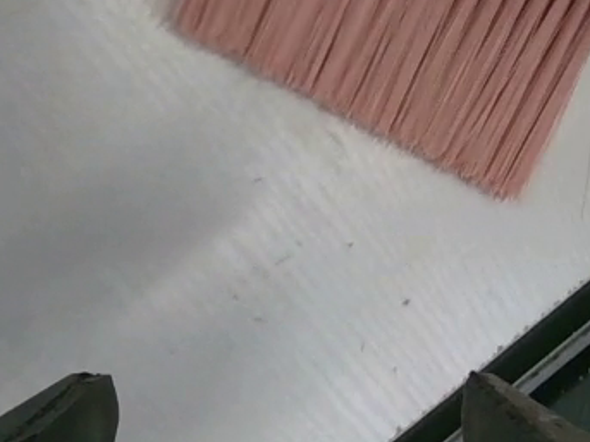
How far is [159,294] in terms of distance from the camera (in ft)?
0.696

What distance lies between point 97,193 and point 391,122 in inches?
3.34

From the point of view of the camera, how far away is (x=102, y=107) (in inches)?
7.67

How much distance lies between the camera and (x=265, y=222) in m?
0.217

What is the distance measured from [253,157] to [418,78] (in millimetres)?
52

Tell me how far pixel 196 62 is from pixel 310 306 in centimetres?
7.9

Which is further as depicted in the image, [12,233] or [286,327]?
[286,327]

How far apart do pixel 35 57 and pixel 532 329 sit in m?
0.182

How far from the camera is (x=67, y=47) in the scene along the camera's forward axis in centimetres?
18.9

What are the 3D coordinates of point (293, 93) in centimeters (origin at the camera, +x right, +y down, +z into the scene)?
(0.0, -3.4, 21.1)

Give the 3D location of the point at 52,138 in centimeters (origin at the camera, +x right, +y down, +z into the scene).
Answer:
(-6.0, -2.0, 19.3)

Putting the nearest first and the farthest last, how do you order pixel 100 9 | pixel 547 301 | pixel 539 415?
pixel 539 415
pixel 100 9
pixel 547 301

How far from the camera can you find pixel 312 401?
238 millimetres

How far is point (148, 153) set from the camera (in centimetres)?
20.1

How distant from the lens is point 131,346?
0.213 metres

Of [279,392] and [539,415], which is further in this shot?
[279,392]

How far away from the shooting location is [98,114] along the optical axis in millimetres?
195

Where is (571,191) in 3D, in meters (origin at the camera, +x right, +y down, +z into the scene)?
(0.093, -0.009, 0.250)

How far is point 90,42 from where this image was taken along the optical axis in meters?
0.190

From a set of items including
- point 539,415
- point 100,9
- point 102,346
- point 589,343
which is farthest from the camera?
point 589,343

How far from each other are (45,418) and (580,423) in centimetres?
23.4

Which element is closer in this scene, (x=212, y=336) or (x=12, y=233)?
(x=12, y=233)

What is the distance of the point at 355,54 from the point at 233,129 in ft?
0.130
